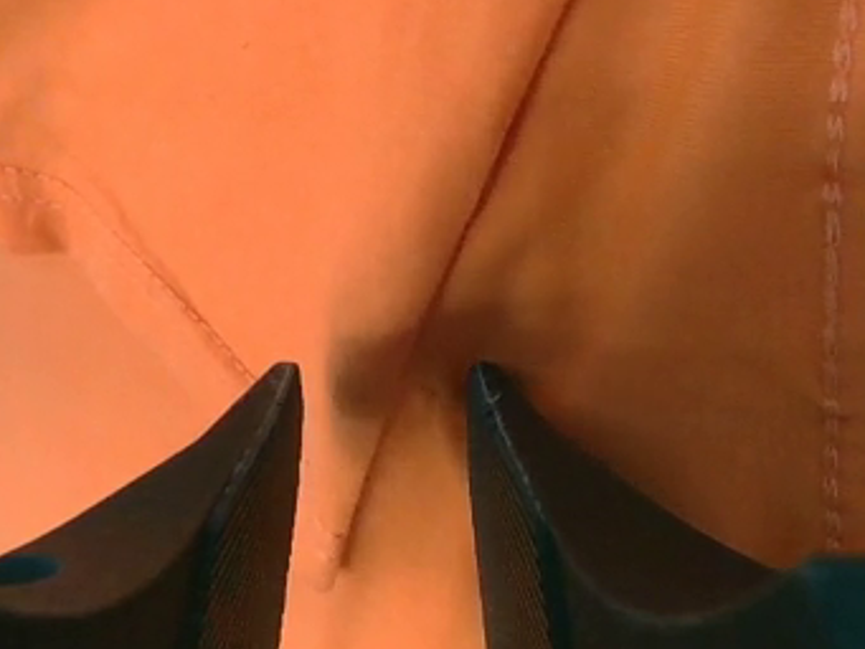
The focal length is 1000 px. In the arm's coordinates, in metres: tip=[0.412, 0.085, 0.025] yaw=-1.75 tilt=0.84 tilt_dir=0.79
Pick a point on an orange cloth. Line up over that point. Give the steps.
Orange cloth: at (676, 26)
Spot straight below the gripper: (410, 366)
Offset right in the picture ≈ 0.035 m
Offset up in the picture ≈ 0.057 m
Picture right, in the arm's axes = (cos(yaw), sin(yaw)) = (cos(-1.75), sin(-1.75)) = (-0.178, -0.984)
Picture up, in the arm's axes = (-sin(yaw), cos(yaw)) = (0.984, -0.178)
Move = offset right × picture right + offset up × picture up = 0.035 × (-0.178, -0.984) + 0.057 × (0.984, -0.178) = (0.050, -0.045) m
Goal = tip + move = (0.412, 0.085) + (0.050, -0.045) = (0.462, 0.040) m
Distance to move = √(0.050² + (-0.045)²) = 0.067 m
Already lined up (within 0.02 m)? 0.067 ≥ 0.02, so no
